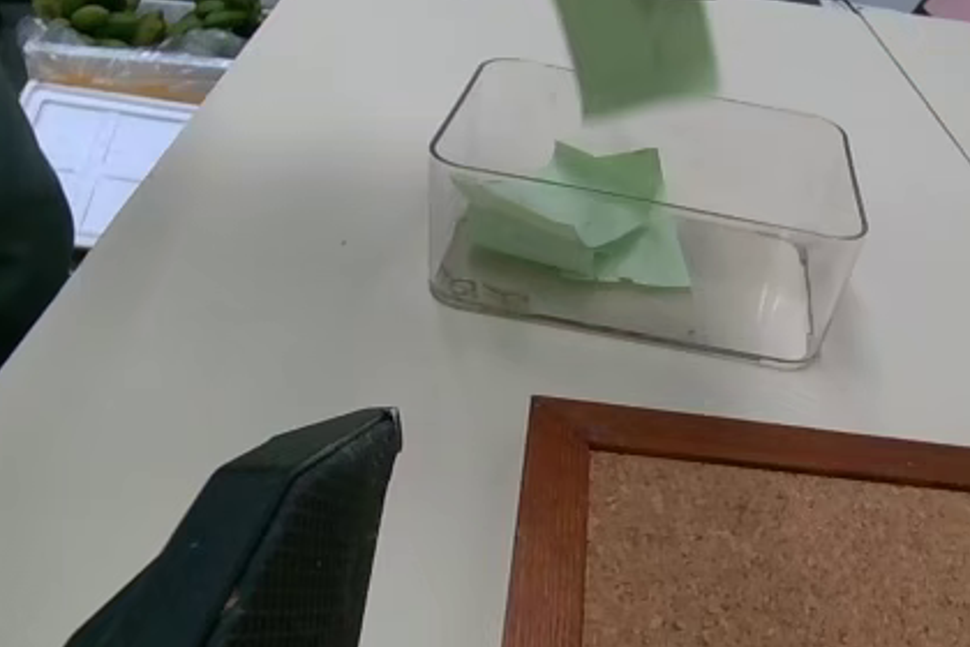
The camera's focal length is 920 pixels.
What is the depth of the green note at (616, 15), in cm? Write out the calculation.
True span: about 4.4 cm
Edge pixels: (564, 25), (698, 0)
Span in pixels = sqrt((698 - 564)^2 + (25 - 0)^2) = 136 px
Distance from the camera = focal length * true span / span in pixels = 920 * 4.4 / 136 = 29.8 cm
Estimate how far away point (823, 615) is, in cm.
22.4
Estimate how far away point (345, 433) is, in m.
0.09
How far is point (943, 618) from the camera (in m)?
0.23
